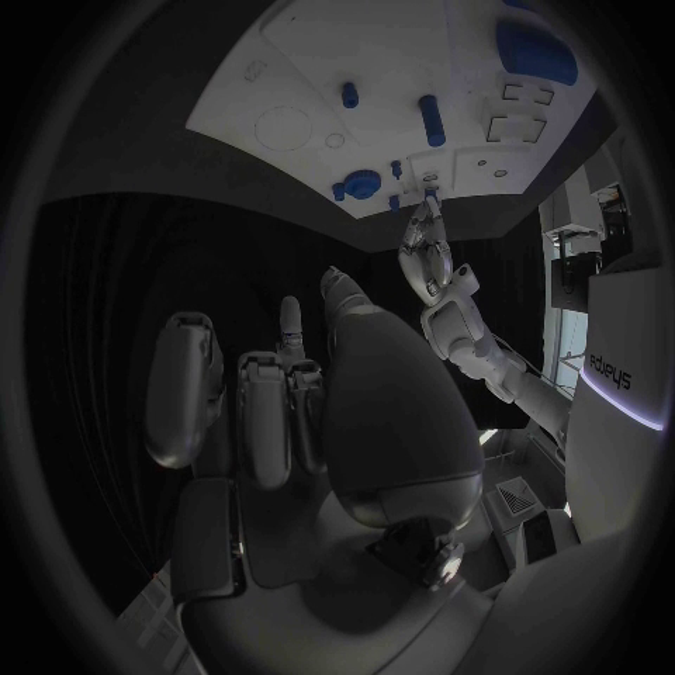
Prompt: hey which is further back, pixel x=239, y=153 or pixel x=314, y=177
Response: Pixel x=314, y=177.

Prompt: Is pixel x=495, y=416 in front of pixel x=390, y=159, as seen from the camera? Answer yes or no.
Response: No.

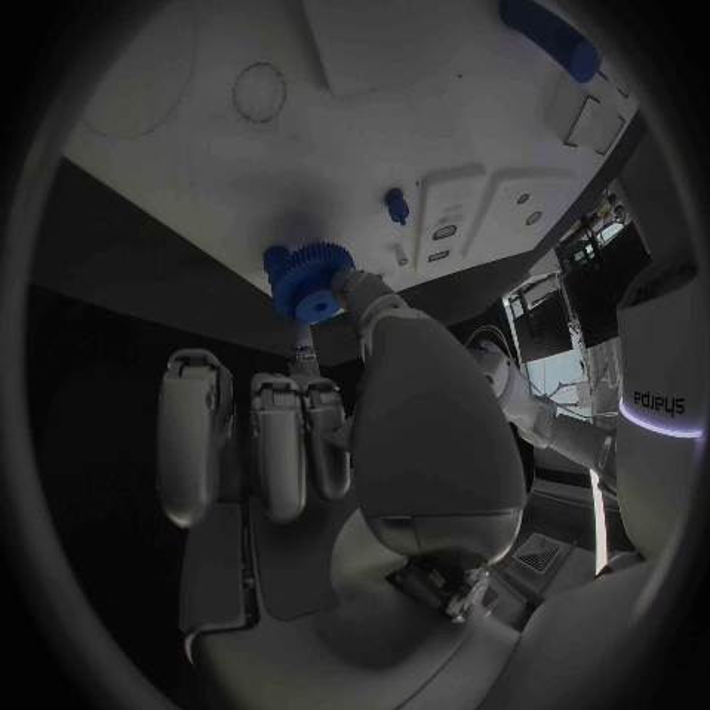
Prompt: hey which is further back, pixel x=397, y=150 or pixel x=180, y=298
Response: Pixel x=180, y=298.

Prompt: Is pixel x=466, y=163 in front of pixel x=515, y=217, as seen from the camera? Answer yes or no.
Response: Yes.

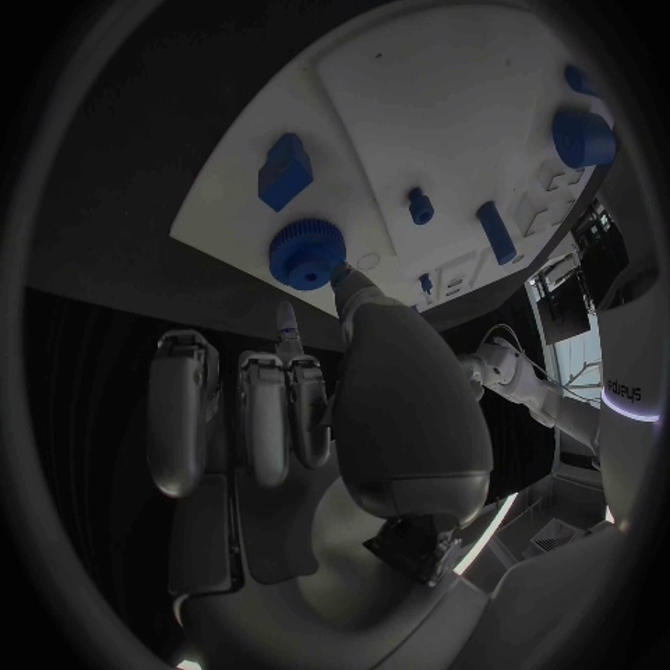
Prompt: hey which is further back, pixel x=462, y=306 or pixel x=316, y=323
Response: Pixel x=462, y=306.

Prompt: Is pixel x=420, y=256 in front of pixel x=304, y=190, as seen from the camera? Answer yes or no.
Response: No.

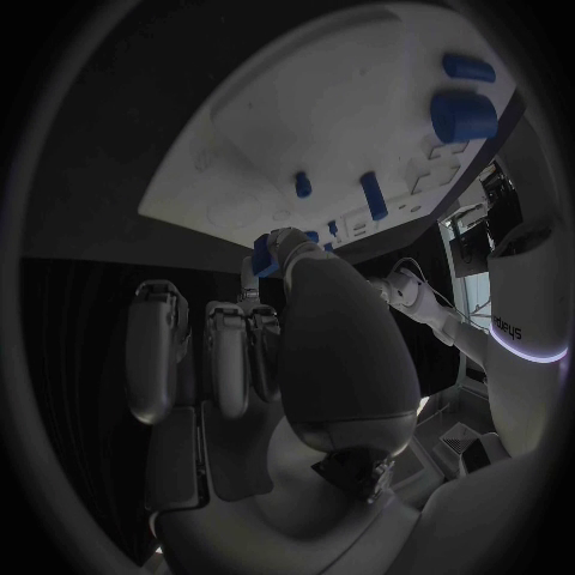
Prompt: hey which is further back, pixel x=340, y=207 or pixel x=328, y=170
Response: Pixel x=340, y=207.

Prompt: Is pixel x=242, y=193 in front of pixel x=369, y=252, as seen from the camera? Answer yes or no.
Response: Yes.

